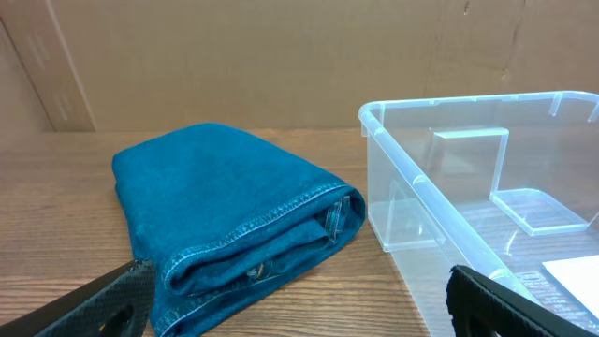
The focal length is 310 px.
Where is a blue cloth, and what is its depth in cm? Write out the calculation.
Pixel: (241, 214)
Edges: (133, 251), (339, 179)
Size in pixels = √((339 - 133)² + (251 - 179)²) = 218 px
Physical size ≈ 20.9 cm
Distance from the camera = focal length · physical size / size in pixels = 310 · 20.9 / 218 = 29.7 cm
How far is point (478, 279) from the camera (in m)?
0.081
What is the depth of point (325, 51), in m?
0.548
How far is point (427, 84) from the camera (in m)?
0.577
